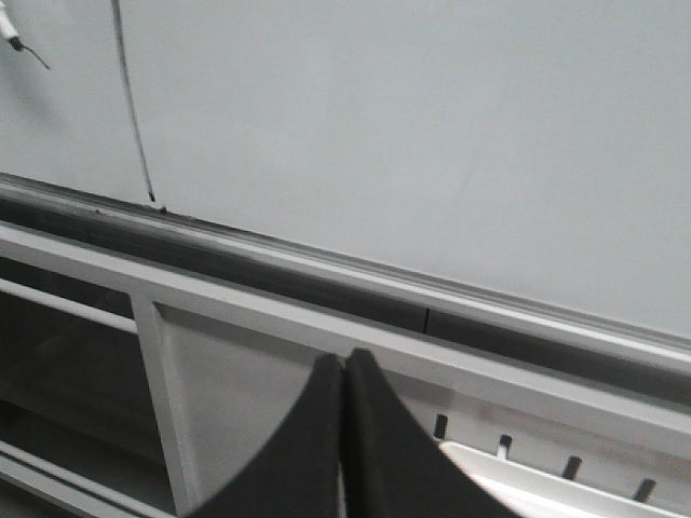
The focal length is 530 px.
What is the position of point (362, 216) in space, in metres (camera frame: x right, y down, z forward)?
(0.007, -0.016, 0.276)

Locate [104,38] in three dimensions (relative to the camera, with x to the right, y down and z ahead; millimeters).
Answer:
(-129, -110, 281)

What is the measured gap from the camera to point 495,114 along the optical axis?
225mm

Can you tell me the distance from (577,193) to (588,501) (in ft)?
0.668

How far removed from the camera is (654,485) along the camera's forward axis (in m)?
0.303

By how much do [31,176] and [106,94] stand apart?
4.09 inches

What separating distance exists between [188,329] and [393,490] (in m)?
0.341

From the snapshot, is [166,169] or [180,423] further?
[180,423]

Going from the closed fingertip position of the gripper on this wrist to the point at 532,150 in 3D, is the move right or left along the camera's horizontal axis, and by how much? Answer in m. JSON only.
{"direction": "right", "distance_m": 0.077}

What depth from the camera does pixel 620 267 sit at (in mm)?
238

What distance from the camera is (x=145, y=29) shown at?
26.9 centimetres

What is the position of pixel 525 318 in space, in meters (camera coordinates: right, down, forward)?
(0.087, 0.035, 0.264)

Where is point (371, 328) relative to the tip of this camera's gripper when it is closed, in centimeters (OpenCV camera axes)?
(1.3, 1.7, 19.9)

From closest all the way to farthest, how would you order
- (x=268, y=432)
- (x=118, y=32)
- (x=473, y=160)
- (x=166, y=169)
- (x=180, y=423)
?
(x=473, y=160) → (x=118, y=32) → (x=166, y=169) → (x=268, y=432) → (x=180, y=423)

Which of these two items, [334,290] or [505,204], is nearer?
[505,204]

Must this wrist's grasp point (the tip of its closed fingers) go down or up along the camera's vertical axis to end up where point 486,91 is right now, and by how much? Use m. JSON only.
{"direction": "up", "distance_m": 0.097}

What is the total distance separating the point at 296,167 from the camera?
0.276 m

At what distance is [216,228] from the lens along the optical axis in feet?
1.043

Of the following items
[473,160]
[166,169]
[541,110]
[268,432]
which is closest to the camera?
[541,110]

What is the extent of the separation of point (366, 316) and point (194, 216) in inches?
4.71

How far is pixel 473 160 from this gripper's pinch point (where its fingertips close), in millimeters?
151

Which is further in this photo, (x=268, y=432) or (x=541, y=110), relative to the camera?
(x=268, y=432)

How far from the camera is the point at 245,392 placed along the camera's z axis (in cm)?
39.9

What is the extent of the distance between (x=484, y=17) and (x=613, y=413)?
204 millimetres

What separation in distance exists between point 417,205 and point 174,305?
195mm

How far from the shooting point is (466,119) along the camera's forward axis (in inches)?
9.07

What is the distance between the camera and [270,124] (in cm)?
26.9
